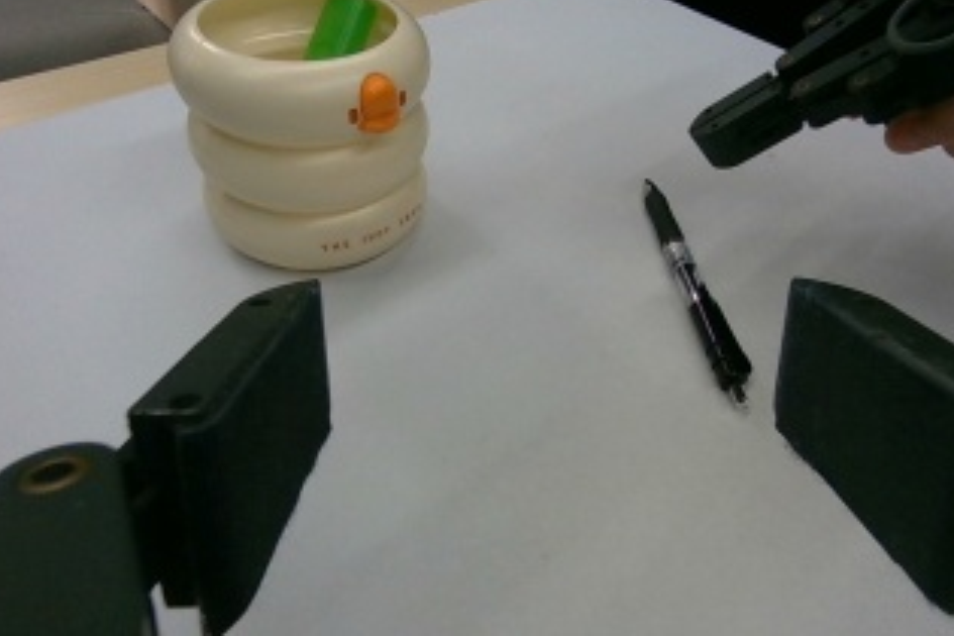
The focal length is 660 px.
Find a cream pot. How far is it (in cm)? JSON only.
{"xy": [301, 122], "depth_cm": 23.8}
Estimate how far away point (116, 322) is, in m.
0.265
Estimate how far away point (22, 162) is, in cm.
33.6
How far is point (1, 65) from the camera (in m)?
1.703
